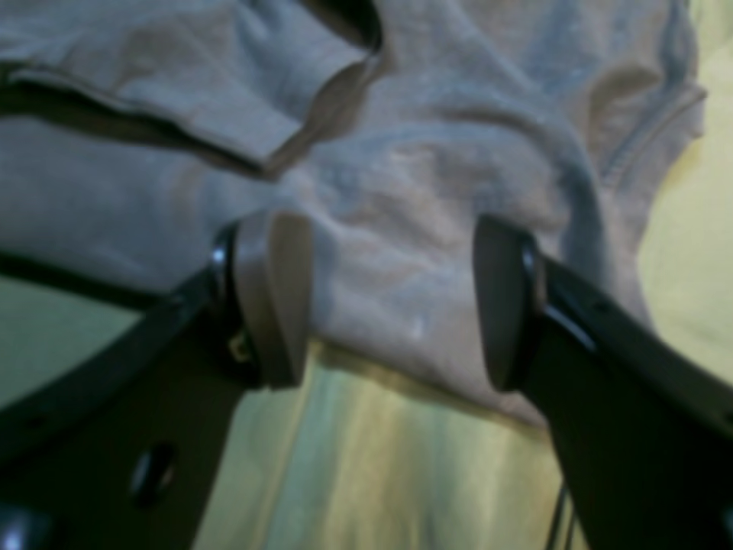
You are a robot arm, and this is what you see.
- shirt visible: True
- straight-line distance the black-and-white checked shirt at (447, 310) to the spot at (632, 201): Not in view
